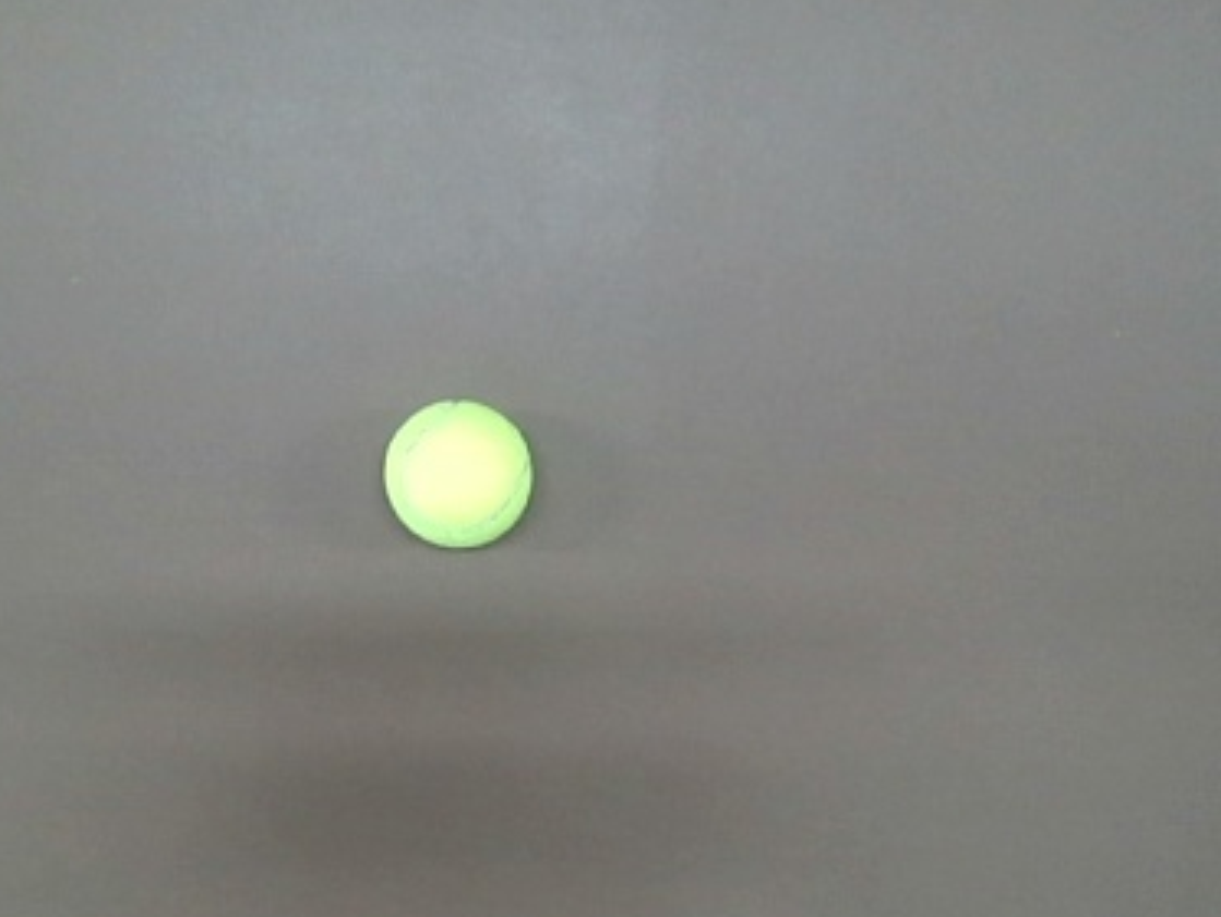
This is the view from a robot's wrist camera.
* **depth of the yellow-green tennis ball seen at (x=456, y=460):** 55 centimeters.
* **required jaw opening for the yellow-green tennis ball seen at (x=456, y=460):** 6 centimeters.
